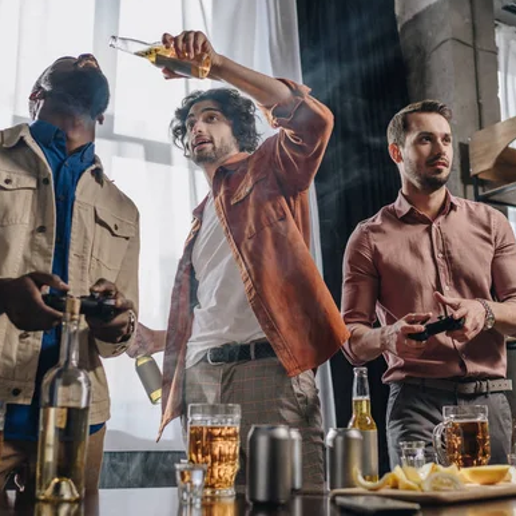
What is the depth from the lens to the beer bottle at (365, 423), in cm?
129.8
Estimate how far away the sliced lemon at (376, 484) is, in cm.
93.3
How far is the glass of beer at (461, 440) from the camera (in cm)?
127.3
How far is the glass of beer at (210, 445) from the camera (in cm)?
102.4
